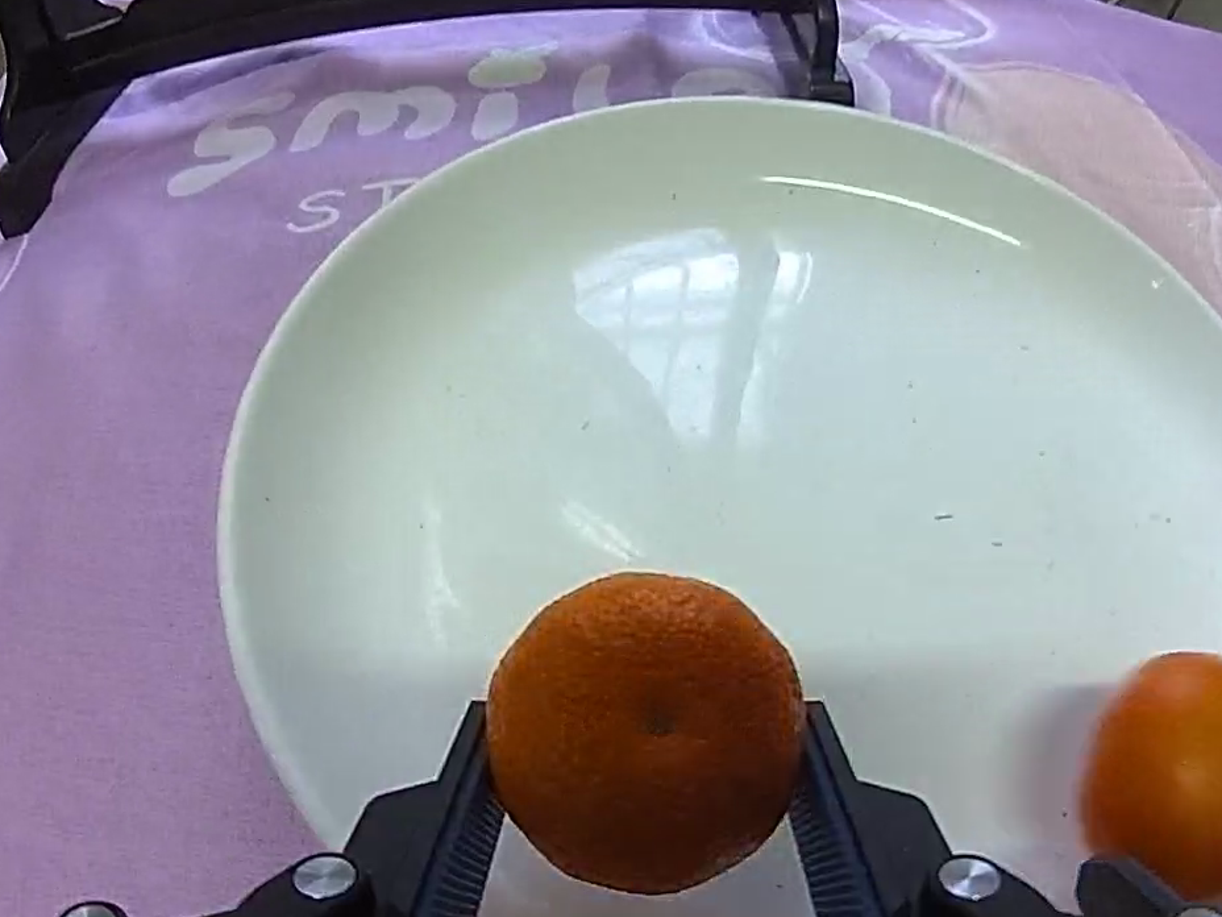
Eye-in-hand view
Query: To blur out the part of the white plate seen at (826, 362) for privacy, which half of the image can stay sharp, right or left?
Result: left
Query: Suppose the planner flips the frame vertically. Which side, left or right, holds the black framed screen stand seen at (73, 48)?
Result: left
